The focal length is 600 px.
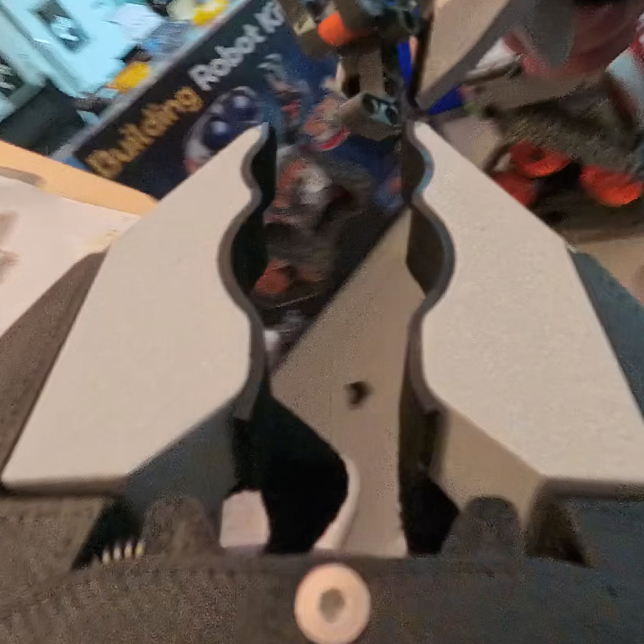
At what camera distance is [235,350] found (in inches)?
3.14

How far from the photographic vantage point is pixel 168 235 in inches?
3.82

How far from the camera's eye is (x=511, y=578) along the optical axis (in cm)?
5.6

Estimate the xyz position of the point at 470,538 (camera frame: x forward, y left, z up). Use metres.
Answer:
(0.062, -0.014, -0.019)

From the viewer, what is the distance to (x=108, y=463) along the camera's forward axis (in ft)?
0.228

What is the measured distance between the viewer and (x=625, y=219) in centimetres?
36.0

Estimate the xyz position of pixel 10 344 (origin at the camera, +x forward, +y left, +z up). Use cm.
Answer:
(8.2, 4.1, -0.2)

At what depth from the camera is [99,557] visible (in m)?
0.066

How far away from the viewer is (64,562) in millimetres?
63

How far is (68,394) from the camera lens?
76 mm

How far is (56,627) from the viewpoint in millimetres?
55
